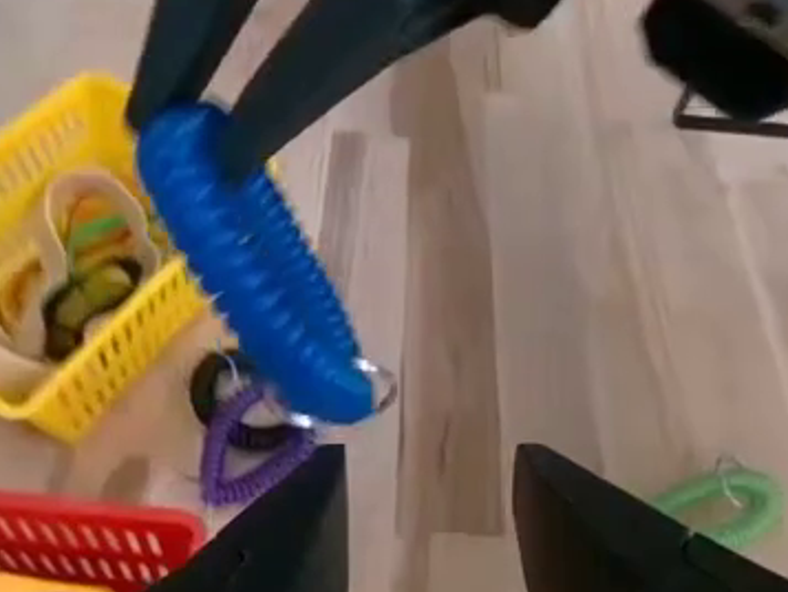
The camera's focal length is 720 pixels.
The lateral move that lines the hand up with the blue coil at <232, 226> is 3.0 cm to the left.
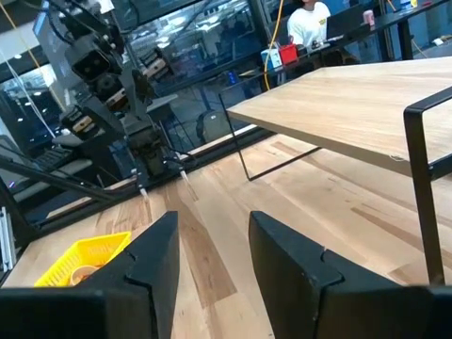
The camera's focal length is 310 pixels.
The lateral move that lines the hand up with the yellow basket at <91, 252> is 16.9 cm to the left.
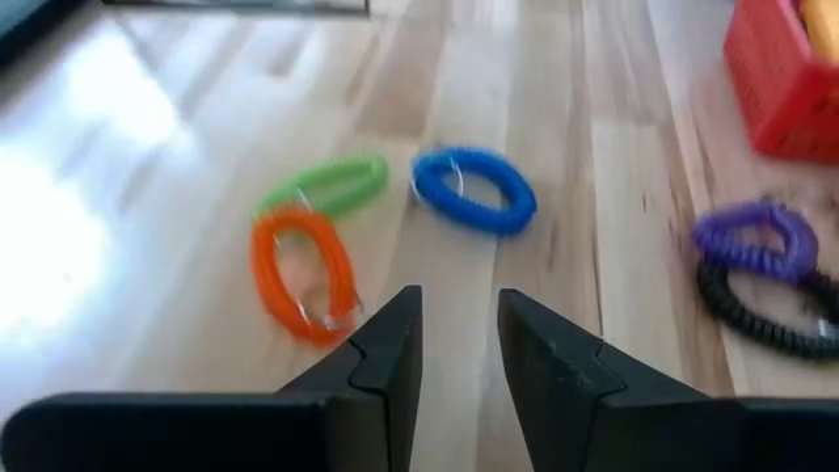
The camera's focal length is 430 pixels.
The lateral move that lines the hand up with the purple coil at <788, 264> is 12.6 cm to the right.
